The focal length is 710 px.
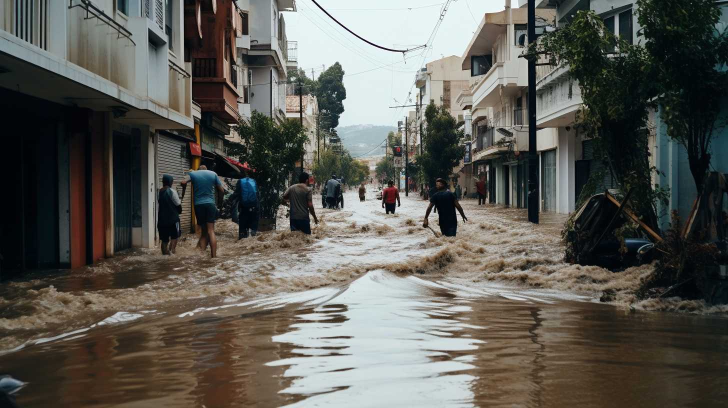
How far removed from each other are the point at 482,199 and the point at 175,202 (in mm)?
41606

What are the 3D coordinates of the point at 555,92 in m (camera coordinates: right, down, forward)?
(7.55, -4.38, 28.03)

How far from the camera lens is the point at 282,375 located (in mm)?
4398

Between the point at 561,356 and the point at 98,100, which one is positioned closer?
the point at 561,356

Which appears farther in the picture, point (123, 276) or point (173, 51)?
point (173, 51)

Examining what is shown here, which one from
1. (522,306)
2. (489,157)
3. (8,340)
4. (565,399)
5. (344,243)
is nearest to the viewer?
(565,399)

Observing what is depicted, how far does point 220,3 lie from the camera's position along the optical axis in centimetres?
2411

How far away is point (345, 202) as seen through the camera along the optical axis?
55.8 metres

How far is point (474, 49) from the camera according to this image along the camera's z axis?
46.6 metres

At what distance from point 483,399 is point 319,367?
121 centimetres

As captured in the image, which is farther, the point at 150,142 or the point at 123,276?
the point at 150,142

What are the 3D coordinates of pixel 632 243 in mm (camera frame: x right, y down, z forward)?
(3844, 570, 10195)

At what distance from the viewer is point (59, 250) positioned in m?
11.8

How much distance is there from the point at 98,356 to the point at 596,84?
9068 mm

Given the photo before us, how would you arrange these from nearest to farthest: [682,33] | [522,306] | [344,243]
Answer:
[522,306] < [682,33] < [344,243]

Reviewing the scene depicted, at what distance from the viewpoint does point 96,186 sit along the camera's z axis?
13156 millimetres

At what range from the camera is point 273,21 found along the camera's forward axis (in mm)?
43844

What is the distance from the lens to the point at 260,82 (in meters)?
46.3

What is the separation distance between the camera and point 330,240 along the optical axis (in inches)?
685

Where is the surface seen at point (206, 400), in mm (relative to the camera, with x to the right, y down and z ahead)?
(-854, 1069, 3865)

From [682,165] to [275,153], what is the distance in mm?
10922

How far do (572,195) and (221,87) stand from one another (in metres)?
16.0

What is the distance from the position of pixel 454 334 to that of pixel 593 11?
8214 mm
